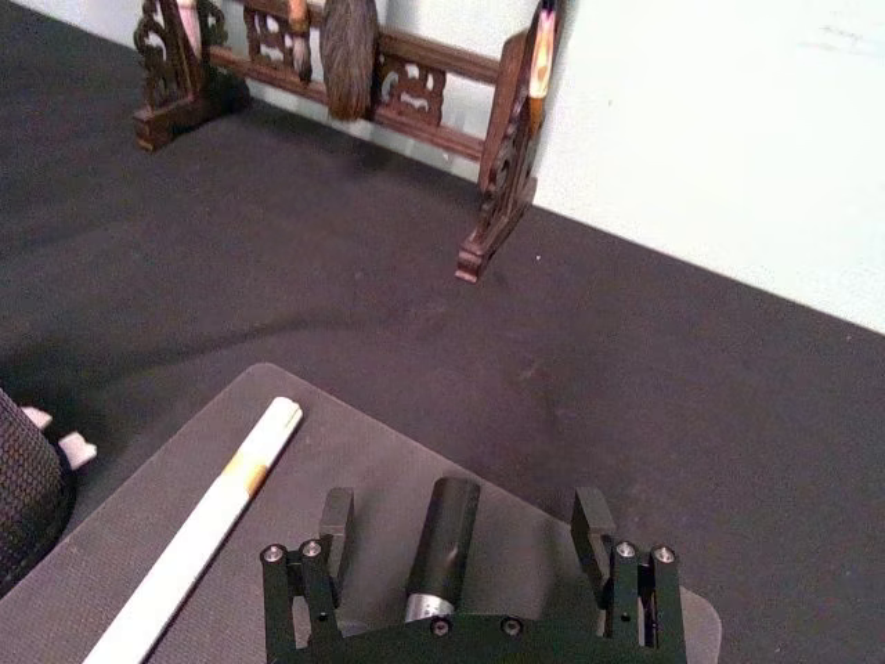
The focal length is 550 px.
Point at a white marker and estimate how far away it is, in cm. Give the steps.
Position in the image: (209, 554)
Opposite edges: (181, 526), (216, 552)
Size in the image = √((216 - 181)² + (552 - 526)²) = 44 px
Real size ≈ 1.6 cm
Depth = focal length × real size / size in the image = 550 × 1.6 / 44 = 20.0 cm
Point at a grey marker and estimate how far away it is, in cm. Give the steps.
Position in the image: (441, 554)
Opposite edges: (418, 546), (467, 555)
Size in the image = √((467 - 418)² + (555 - 546)²) = 50 px
Real size ≈ 1.8 cm
Depth = focal length × real size / size in the image = 550 × 1.8 / 50 = 19.8 cm
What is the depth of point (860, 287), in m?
0.311
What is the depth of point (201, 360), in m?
0.266
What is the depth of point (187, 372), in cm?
26.0
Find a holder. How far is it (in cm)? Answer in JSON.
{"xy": [22, 498], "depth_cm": 18.8}
